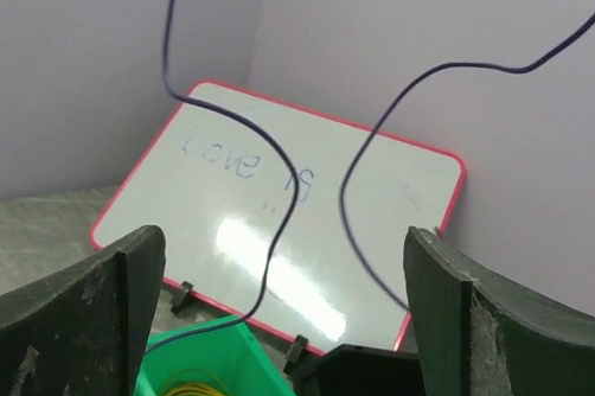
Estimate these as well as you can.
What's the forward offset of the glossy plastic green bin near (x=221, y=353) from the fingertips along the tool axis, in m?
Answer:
0.113
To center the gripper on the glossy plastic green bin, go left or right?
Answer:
left
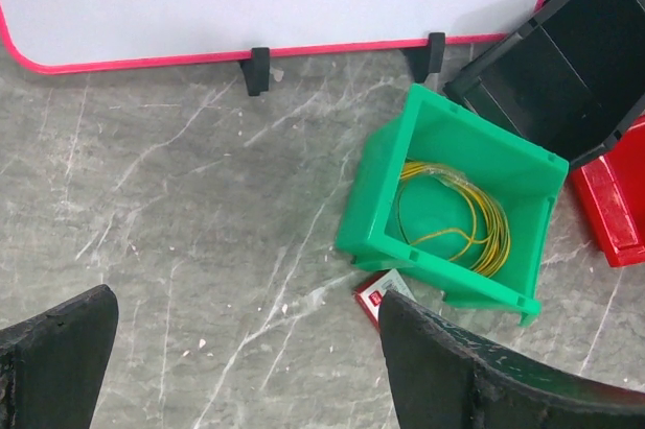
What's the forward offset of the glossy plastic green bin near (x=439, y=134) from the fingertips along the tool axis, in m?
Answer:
0.198
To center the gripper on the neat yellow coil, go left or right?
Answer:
right
